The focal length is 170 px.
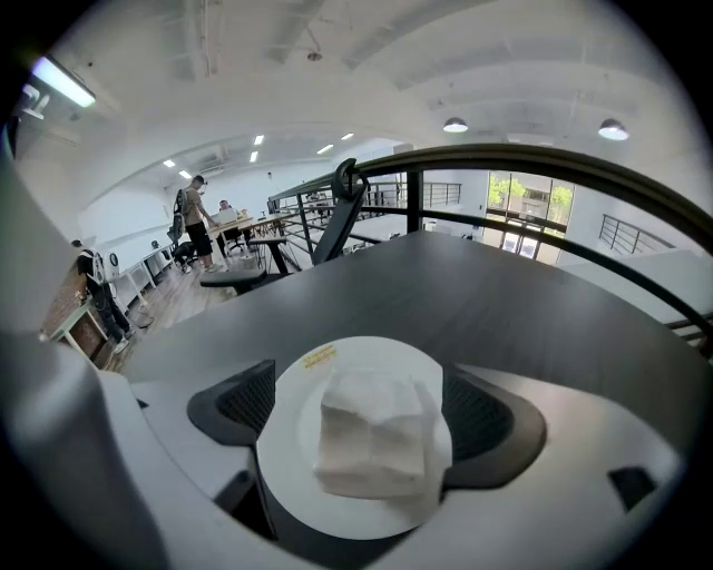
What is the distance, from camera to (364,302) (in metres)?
0.25

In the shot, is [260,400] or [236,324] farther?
[236,324]

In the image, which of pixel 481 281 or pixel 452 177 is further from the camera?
pixel 452 177

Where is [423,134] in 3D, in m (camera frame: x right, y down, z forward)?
(2.082, -4.586, 3.918)

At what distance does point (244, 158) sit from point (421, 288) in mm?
8036

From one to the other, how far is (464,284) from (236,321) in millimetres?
376

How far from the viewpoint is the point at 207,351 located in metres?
0.18

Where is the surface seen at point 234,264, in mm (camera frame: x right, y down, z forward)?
(-2309, -387, 2816)

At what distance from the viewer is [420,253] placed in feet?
1.23

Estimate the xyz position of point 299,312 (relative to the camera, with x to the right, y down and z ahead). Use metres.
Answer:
(-0.083, 0.041, 0.239)

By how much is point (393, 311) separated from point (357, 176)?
652 mm

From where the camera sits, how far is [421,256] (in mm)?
359

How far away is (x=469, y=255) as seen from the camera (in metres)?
0.35

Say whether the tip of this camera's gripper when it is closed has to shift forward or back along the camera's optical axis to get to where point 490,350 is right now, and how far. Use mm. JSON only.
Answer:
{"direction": "forward", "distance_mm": 43}

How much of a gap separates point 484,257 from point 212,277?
0.81 meters

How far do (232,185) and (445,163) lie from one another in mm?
7914

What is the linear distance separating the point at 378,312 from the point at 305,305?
110mm

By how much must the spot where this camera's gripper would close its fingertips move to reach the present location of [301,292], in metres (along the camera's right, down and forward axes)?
(-0.087, -0.040, 0.178)

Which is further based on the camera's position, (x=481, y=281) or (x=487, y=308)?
(x=481, y=281)

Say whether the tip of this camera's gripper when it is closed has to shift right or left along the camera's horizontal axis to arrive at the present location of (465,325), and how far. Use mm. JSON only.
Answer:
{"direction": "right", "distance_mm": 143}

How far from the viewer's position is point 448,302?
0.23 metres

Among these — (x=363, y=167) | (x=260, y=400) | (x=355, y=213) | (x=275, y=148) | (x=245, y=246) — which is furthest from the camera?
(x=275, y=148)

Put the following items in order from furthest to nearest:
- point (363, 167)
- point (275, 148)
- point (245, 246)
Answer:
1. point (275, 148)
2. point (245, 246)
3. point (363, 167)

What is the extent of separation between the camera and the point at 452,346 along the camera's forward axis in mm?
164

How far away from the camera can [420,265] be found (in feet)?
1.07

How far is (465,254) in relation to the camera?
0.35 m

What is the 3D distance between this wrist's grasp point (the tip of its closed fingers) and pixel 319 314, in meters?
0.13
